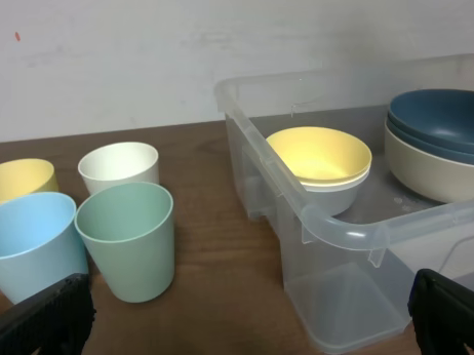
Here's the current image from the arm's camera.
measured fingertip distance to the pale green cup seen at column 124, row 217 = 0.240 metres
remaining end effector advance to the light blue cup seen at column 38, row 231 = 0.169 metres
jaw tip to the yellow cup seen at column 14, row 179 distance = 0.336 metres
the light blue cup seen at column 38, row 231 left or right of hand = left
